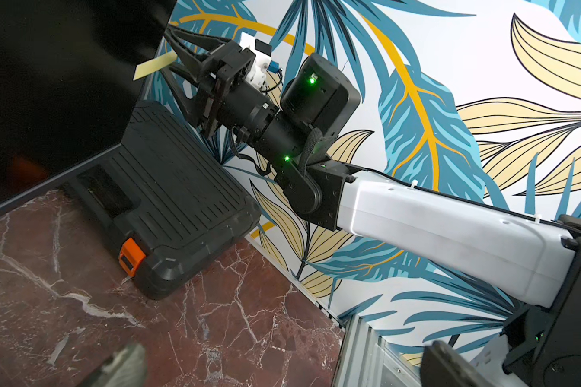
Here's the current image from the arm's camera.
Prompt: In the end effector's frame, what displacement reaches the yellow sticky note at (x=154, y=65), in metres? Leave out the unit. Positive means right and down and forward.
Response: (-0.144, -0.057, +0.291)

